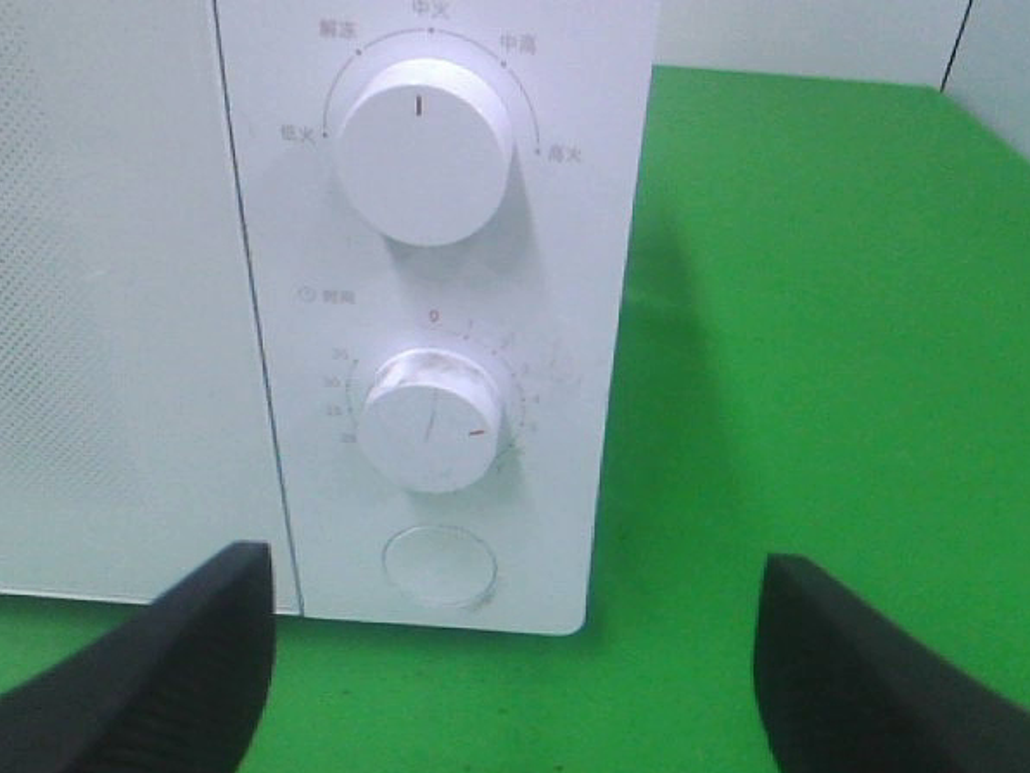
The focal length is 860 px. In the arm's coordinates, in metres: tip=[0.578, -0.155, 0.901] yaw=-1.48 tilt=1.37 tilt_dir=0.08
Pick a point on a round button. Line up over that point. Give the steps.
Round button: pixel (441, 564)
Spot straight below the gripper: below the picture
Offset right in the picture ~ -0.016 m
Offset up in the picture ~ 0.109 m
Picture right, in the arm's axes = (cos(yaw), sin(yaw)) = (cos(-1.48), sin(-1.48)) = (0.091, -0.996)
Picture up, in the arm's axes = (-sin(yaw), cos(yaw)) = (0.996, 0.091)
Move = offset right * picture right + offset up * picture up = -0.016 * (0.091, -0.996) + 0.109 * (0.996, 0.091) = (0.107, 0.026) m
New position = tip + move = (0.578, -0.155) + (0.107, 0.026) = (0.685, -0.129) m
Length of the move = sqrt(0.107**2 + 0.026**2) = 0.110 m
Lined up before moving (within 0.02 m)? 0.110 >= 0.02, so no
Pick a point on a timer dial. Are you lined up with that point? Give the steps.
Timer dial: pixel (425, 424)
Spot straight below the gripper: below the picture
Offset right in the picture ~ -0.022 m
Offset up in the picture ~ 0.094 m
Picture right, in the arm's axes = (cos(yaw), sin(yaw)) = (cos(-1.48), sin(-1.48)) = (0.091, -0.996)
Picture up, in the arm's axes = (-sin(yaw), cos(yaw)) = (0.996, 0.091)
Move = offset right * picture right + offset up * picture up = -0.022 * (0.091, -0.996) + 0.094 * (0.996, 0.091) = (0.092, 0.030) m
New position = tip + move = (0.578, -0.155) + (0.092, 0.030) = (0.670, -0.125) m
Length of the move = sqrt(0.092**2 + 0.030**2) = 0.097 m
Lined up (within 0.02 m)? 0.097 >= 0.02, so no
